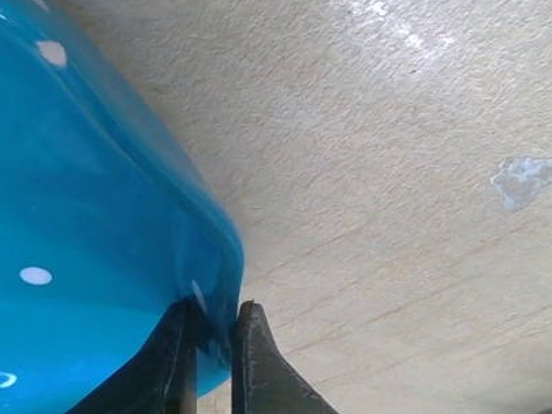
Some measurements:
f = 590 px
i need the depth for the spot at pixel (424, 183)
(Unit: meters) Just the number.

0.14

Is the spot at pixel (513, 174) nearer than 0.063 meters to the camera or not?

no

